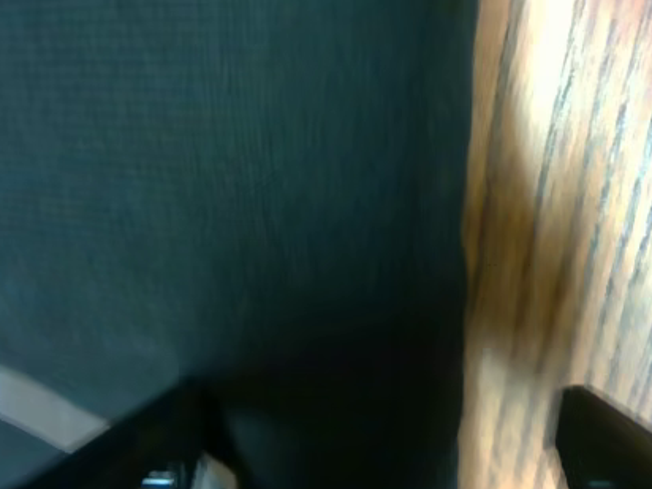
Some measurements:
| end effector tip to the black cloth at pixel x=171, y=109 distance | 0.070 meters |
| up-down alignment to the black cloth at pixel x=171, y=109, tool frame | up by 0.050 meters |
